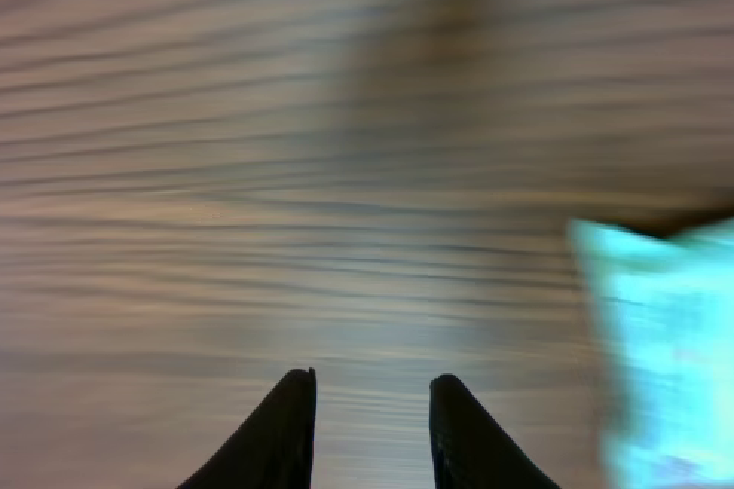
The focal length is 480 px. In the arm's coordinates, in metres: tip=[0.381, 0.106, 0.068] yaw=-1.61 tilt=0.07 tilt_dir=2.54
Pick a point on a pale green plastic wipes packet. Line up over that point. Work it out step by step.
Pale green plastic wipes packet: pixel (725, 302)
Going straight down, the gripper lands at: (386, 219)
Error right in the picture ≈ 0.099 m
Error up in the picture ≈ -0.010 m
Picture right, in the arm's axes = (cos(yaw), sin(yaw)) = (cos(-1.61), sin(-1.61)) = (-0.039, -0.999)
Picture up, in the arm's axes = (-sin(yaw), cos(yaw)) = (0.999, -0.039)
Move = error right × picture right + error up × picture up = 0.099 × (-0.039, -0.999) + (-0.010) × (0.999, -0.039) = (-0.014, -0.099) m
Goal = tip + move = (0.381, 0.106) + (-0.014, -0.099) = (0.367, 0.007) m
Length of the move = √((-0.014)² + (-0.099)²) = 0.100 m
Lined up to begin with (within 0.02 m)? 0.100 ≥ 0.02, so no
